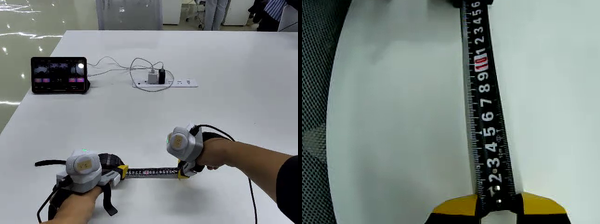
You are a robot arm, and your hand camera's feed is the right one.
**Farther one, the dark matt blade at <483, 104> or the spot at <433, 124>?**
spot at <433, 124>

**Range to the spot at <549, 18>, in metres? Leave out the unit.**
0.145

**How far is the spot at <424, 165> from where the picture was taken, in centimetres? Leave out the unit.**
14.4

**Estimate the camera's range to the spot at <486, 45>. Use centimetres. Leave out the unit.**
13.6

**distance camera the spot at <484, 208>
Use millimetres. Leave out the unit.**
106

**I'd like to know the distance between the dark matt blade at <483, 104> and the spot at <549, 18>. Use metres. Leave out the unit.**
0.104

